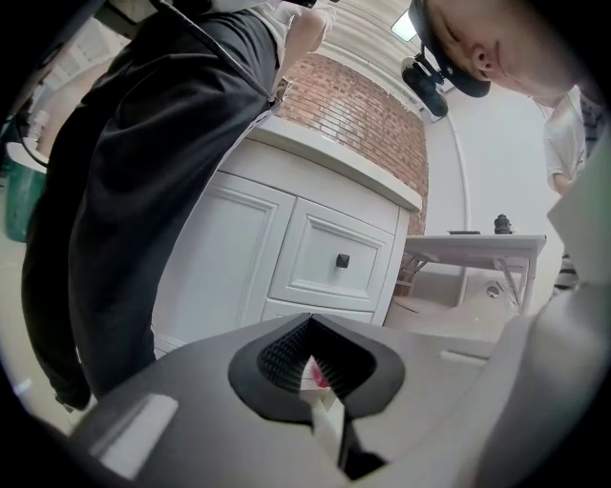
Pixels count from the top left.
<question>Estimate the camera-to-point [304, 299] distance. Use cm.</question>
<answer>About 31 centimetres</answer>
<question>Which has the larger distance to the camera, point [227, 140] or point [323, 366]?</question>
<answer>Point [227, 140]</answer>
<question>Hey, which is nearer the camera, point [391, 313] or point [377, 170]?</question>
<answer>Point [377, 170]</answer>
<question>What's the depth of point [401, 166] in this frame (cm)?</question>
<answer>About 102 centimetres</answer>
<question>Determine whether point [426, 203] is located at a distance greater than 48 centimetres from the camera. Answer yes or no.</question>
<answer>Yes</answer>
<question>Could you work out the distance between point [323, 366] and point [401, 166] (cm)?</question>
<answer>About 143 centimetres</answer>
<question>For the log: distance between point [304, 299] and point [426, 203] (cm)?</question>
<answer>About 146 centimetres</answer>
